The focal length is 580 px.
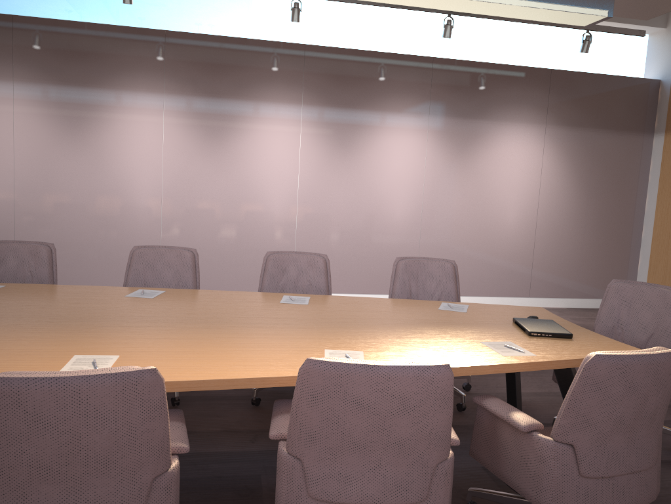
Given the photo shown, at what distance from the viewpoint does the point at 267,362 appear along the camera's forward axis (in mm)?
2334

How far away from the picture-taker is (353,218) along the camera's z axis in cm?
707

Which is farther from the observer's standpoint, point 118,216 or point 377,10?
point 377,10

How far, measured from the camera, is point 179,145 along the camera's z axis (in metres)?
6.60

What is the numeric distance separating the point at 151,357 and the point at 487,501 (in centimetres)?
173

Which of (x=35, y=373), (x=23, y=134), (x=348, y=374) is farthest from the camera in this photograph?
(x=23, y=134)

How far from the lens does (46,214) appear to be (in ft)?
21.1

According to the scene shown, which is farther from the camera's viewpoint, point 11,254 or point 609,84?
point 609,84

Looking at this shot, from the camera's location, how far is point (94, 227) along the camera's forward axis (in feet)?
21.5

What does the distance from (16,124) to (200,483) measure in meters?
5.09

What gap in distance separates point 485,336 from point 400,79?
4711 millimetres

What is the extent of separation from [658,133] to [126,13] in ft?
22.2

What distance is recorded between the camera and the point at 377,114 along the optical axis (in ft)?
22.8

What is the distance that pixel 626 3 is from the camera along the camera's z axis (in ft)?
15.9

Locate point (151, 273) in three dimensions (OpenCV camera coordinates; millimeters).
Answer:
(-1306, 151, 4128)

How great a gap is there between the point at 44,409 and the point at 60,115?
5.67 metres

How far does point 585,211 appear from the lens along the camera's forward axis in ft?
25.0

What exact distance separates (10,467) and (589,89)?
25.0ft

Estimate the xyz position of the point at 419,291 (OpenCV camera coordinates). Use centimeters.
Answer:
(63, 29, 433)

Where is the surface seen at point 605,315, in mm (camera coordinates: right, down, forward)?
(1766, 417, 3796)

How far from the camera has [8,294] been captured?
10.7 ft

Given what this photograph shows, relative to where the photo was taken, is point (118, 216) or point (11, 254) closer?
point (11, 254)

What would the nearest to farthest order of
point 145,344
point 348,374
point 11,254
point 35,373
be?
point 35,373
point 348,374
point 145,344
point 11,254
